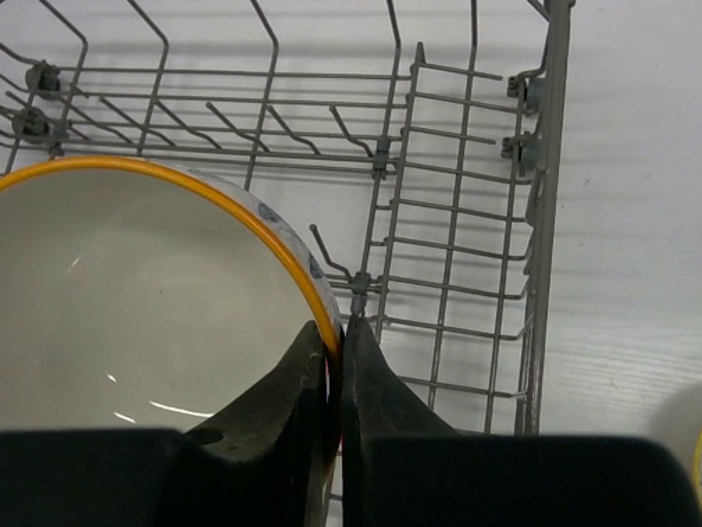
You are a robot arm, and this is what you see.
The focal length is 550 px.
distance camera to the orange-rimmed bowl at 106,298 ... 7 inches
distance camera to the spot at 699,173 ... 16 inches
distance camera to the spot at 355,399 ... 4 inches
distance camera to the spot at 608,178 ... 16 inches
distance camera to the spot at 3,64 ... 22 inches
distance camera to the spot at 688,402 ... 15 inches
